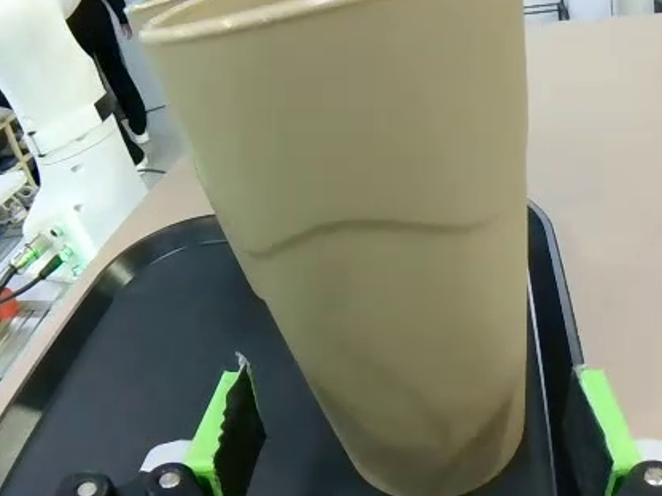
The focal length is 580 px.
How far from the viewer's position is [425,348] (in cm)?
13.2

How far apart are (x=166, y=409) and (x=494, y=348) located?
0.16 metres

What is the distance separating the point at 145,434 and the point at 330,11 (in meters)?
0.20

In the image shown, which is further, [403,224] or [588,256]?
[588,256]

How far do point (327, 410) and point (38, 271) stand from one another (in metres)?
0.58

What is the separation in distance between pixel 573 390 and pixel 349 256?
6.4 centimetres

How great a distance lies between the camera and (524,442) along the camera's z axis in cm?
18.3

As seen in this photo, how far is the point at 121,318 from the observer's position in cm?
31.2

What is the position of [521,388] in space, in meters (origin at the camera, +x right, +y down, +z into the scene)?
(0.057, 0.044, 0.167)

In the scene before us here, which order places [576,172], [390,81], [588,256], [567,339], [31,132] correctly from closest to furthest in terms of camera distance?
[390,81]
[567,339]
[588,256]
[576,172]
[31,132]

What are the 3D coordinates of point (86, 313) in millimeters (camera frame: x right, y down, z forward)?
(-142, 38, 313)

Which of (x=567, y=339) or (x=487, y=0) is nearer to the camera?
(x=487, y=0)

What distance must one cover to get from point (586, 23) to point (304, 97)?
0.62 metres

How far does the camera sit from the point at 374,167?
103 mm

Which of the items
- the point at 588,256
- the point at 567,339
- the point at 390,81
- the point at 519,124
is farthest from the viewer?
the point at 588,256

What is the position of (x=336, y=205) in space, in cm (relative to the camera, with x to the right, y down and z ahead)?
(0.1, -0.8, 10.8)

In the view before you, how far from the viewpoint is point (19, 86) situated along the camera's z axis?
53.1 centimetres

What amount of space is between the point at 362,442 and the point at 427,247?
0.257 ft

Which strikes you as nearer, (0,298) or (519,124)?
(519,124)

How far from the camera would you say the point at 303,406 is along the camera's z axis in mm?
226

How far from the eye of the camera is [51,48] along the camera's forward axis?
20.72 inches

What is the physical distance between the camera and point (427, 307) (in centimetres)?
12.4

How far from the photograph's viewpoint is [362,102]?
0.10 meters
